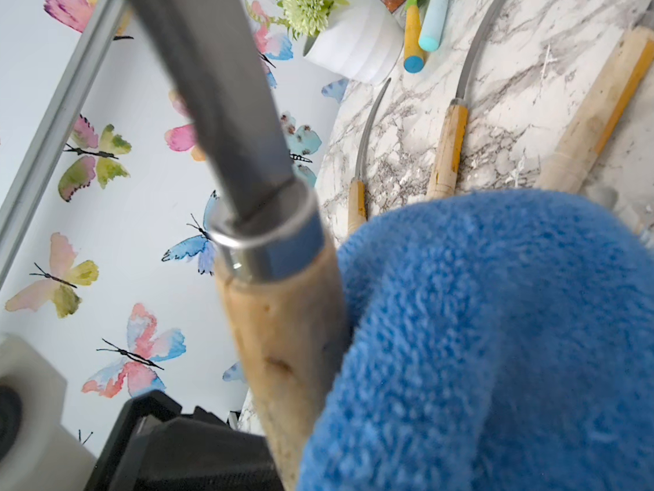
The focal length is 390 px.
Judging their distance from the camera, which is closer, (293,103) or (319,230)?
(319,230)

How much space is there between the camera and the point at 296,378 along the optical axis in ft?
0.238

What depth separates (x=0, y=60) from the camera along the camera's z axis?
65.8cm

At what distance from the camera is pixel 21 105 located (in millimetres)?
668

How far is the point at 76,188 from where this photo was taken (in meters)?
0.699

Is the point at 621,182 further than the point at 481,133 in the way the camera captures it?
No

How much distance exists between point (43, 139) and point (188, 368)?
0.404 metres

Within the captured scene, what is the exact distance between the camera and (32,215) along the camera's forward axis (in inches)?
25.58

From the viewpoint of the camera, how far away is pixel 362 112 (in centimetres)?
62.3

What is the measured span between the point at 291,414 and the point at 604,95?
226 mm

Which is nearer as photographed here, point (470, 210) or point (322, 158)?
point (470, 210)

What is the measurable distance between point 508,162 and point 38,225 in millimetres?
706

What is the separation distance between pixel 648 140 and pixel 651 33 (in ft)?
0.184

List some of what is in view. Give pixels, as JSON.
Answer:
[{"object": "metal collar", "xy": [268, 237]}, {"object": "rag", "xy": [528, 358]}]

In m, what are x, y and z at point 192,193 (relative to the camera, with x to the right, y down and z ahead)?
(-0.233, -0.090, 0.750)

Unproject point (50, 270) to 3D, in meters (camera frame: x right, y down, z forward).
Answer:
(-0.421, 0.033, 0.696)

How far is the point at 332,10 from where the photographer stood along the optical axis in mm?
489

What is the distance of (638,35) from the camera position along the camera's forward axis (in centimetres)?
18.3
